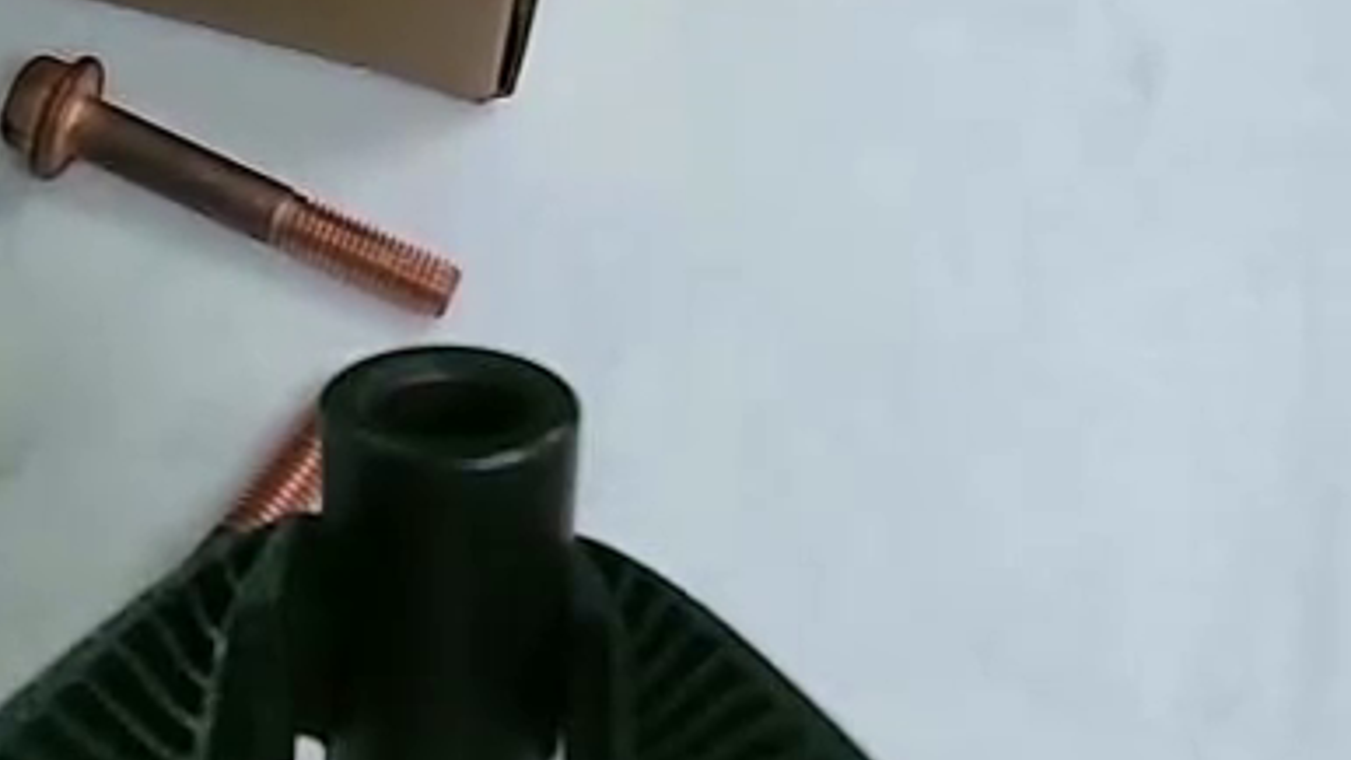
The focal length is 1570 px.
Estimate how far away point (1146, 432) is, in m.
0.253
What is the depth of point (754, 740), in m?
0.106
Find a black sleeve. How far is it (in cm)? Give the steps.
Position in the image: (453, 551)
Edges: (334, 607), (575, 607)
Apparent span = 575 - 334 = 241 px
Real span: about 2.0 cm
Distance from the camera = focal length * real span / apparent span = 1570 * 2.0 / 241 = 13.0 cm
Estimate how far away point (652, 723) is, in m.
0.109
